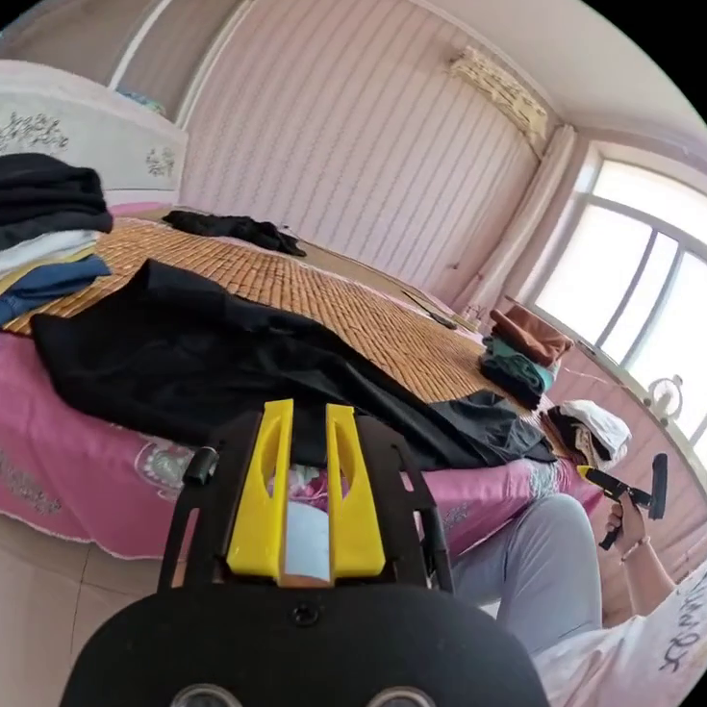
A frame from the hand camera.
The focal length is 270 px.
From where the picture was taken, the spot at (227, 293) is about 445 millimetres away.
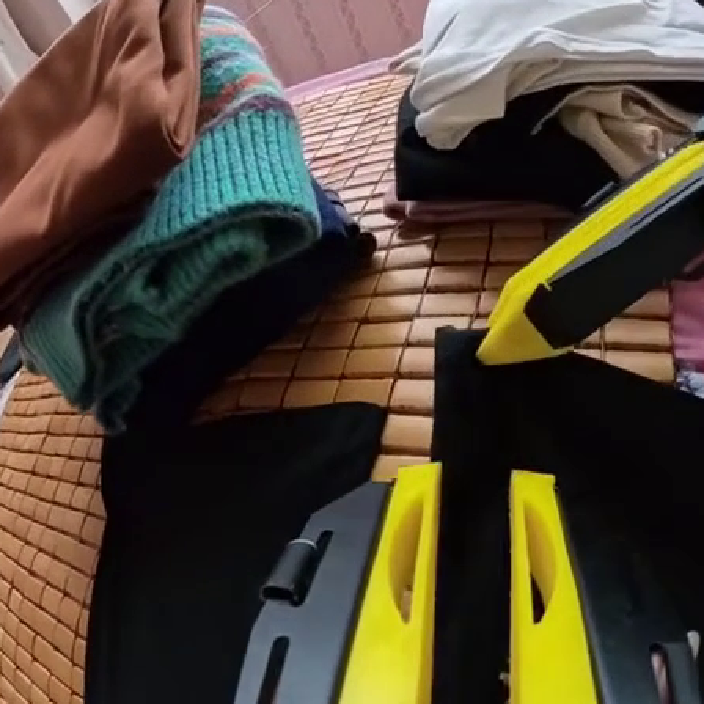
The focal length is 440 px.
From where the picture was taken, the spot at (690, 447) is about 207 millimetres away.
